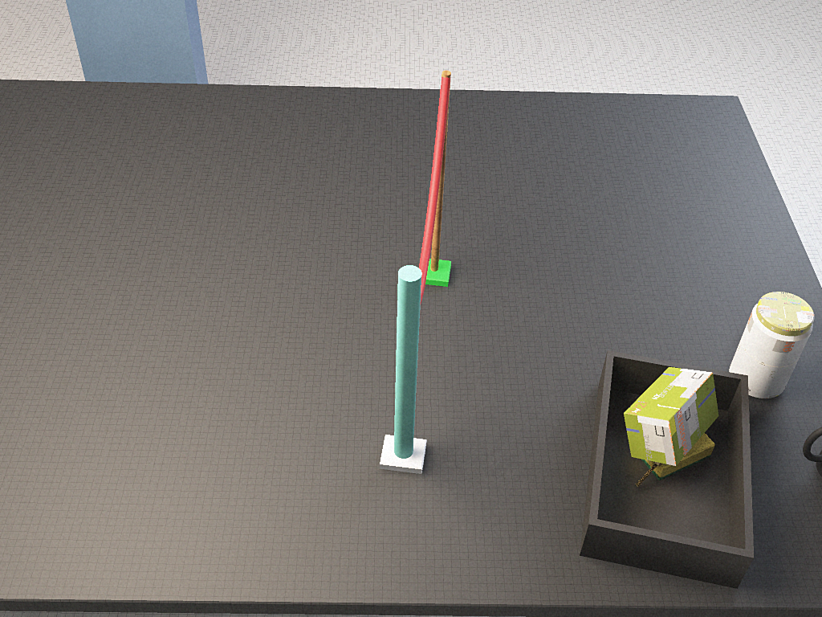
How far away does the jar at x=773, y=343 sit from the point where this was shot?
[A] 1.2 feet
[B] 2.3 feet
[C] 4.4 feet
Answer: C
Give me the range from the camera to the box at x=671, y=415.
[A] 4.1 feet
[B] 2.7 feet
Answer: A
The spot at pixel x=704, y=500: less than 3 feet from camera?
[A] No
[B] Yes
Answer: A
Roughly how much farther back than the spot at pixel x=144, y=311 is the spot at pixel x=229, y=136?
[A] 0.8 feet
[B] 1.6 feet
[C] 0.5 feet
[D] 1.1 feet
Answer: D
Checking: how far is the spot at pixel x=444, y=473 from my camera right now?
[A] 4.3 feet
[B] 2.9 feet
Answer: A
